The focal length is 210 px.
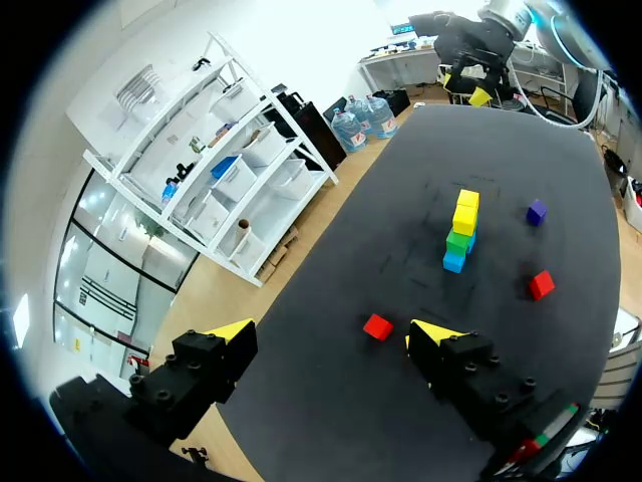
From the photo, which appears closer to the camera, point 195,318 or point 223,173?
point 223,173

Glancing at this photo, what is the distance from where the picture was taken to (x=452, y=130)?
46.4 cm

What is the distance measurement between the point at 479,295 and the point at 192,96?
6.390 ft

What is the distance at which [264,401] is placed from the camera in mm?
325

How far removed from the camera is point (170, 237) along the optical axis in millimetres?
2201

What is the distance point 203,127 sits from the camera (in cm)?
125.3

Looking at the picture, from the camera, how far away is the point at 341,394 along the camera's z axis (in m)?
0.280

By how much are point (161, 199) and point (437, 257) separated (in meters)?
1.790

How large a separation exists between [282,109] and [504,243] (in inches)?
58.95

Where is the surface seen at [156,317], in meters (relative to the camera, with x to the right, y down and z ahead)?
(-2.570, 1.066, 2.196)

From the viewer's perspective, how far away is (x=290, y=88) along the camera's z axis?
60.02 inches

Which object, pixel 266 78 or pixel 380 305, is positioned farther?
pixel 266 78

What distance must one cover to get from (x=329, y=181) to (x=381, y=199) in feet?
4.777

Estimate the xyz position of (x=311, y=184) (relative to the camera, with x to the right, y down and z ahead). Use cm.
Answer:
(-15.7, -49.5, 165.5)

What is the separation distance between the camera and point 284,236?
5.480ft

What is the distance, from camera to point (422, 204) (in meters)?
0.397

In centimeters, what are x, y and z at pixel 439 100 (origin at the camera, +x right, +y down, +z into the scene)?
(106.4, -141.2, 150.1)

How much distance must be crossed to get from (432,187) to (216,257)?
52.99 inches

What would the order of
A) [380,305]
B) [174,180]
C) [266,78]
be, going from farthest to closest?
[266,78] → [174,180] → [380,305]

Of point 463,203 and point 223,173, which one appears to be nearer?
point 463,203

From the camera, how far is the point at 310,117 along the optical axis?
5.056 feet

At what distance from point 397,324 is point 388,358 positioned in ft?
0.184

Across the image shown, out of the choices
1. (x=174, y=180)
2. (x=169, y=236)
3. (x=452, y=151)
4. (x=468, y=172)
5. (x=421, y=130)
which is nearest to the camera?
(x=468, y=172)
